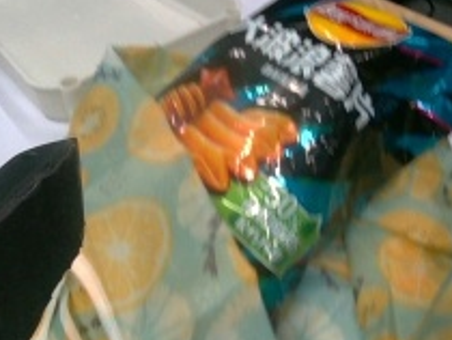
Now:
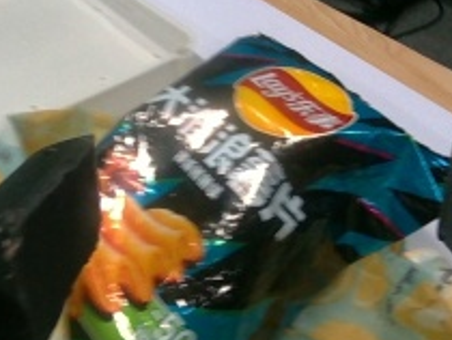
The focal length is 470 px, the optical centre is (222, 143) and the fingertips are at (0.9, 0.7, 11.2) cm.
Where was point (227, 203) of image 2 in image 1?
[314, 98]
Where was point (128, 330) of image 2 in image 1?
[239, 201]
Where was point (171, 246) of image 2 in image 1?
[268, 134]
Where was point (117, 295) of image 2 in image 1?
[226, 177]
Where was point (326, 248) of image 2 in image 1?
[384, 151]
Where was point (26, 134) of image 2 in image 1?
[125, 61]
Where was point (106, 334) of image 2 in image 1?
[222, 206]
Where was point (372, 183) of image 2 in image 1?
[426, 87]
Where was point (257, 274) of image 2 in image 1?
[342, 154]
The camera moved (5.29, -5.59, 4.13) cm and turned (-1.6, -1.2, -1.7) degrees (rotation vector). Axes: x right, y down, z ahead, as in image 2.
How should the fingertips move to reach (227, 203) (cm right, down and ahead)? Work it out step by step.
Same point in image 1: (314, 98)
Lens distortion: small
Without the rotation = (314, 98) rotated by (1.6, 1.2, 1.7) degrees = (326, 87)
Parallax in y = 87 - 203 = -116 px
Pixels from centre = 87 - 143 = -56 px
Depth = (focal length · move down - pixels from centre · move ahead) / parallax = (470 · (-5.59) - (-56) · 4.13) / (-116) = (-2627.3 - (-231.28)) / (-116) = -2396.02 / (-116) = 20.7 cm
Right of the camera = (x - centre x) · depth / focal length = (227 - 222) · 20.7 / 470 = 0.2 cm
Down from the camera = (y - centre y) · depth / focal length = (203 - 143) · 20.7 / 470 = 2.6 cm
Offset = (right, down, depth) - fingertips = (0.2, 2.6, 20.7) - (0.9, 0.7, 11.2) = (-0.7, 1.9, 9.5) cm
If I closed now, would that point be between the fingertips? no
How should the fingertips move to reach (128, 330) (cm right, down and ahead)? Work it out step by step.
Same point in image 1: (239, 201)
Lens distortion: small
Without the rotation = (239, 201) rotated by (1.6, 1.2, 1.7) degrees = (247, 188)
Parallax in y = 188 - 330 = -142 px
Pixels from centre = 188 - 143 = 45 px
Depth = (focal length · move down - pixels from centre · move ahead) / parallax = (470 · (-5.59) - 45 · 4.13) / (-142) = (-2627.3 - 185.85) / (-142) = -2813.15 / (-142) = 19.8 cm
Right of the camera = (x - centre x) · depth / focal length = (128 - 222) · 19.8 / 470 = -4.0 cm
Down from the camera = (y - centre y) · depth / focal length = (330 - 143) · 19.8 / 470 = 7.9 cm
Offset = (right, down, depth) - fingertips = (-4.0, 7.9, 19.8) - (0.9, 0.7, 11.2) = (-4.9, 7.2, 8.6) cm
If I closed now, would that point be between the fingertips? no
